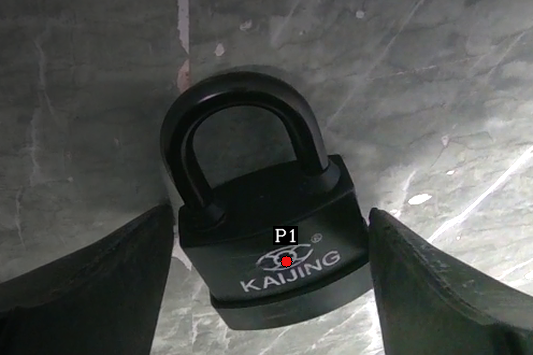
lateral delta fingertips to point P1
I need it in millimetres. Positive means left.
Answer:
-6
